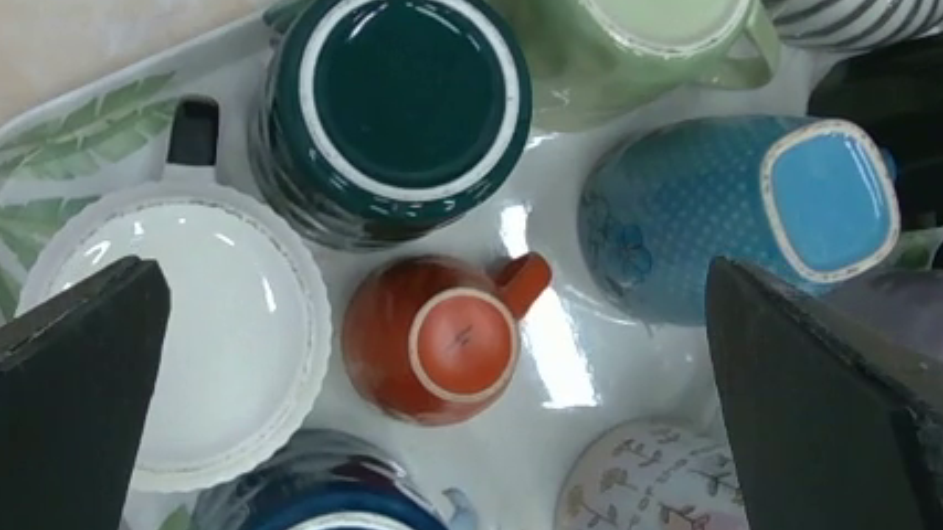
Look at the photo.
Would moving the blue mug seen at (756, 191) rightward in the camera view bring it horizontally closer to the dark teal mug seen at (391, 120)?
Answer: no
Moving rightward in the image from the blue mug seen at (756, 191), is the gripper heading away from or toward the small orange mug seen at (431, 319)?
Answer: away from
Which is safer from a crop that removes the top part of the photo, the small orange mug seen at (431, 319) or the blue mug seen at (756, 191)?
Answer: the small orange mug
